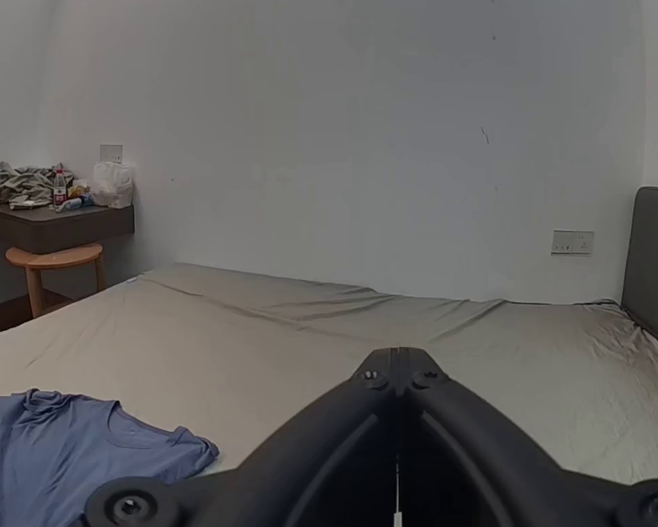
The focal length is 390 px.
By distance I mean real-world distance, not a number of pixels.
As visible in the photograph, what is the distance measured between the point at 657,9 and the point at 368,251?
154.8 cm

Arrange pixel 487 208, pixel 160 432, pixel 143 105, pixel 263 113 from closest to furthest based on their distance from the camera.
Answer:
pixel 160 432 → pixel 487 208 → pixel 263 113 → pixel 143 105

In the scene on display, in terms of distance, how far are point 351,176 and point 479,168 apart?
0.496m

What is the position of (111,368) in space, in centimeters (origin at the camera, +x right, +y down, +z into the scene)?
(-55.3, 28.2, 88.2)

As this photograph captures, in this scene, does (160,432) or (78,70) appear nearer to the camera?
(160,432)

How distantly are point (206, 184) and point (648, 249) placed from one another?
1.814m

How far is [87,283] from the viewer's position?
5.521 feet

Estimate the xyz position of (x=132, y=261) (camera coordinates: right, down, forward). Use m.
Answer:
(-1.035, 0.028, 1.895)

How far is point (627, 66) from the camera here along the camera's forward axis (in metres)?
1.067

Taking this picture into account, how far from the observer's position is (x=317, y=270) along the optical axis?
1.609m

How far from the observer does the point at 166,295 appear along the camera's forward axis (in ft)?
4.535

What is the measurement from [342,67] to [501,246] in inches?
37.29

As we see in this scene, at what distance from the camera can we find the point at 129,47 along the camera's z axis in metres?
1.626

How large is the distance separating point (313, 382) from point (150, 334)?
0.519 metres

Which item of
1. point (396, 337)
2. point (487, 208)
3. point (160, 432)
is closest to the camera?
point (160, 432)

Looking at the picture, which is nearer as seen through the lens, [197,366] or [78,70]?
[197,366]

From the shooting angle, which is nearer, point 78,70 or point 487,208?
point 487,208

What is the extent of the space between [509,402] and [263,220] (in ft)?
3.879

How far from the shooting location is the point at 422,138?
4.485ft

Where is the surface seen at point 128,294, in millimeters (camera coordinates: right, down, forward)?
(-760, 142, 1367)

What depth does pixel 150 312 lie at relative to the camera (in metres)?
1.235

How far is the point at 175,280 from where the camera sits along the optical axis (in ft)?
5.054

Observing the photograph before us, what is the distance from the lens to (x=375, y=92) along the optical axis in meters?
1.369
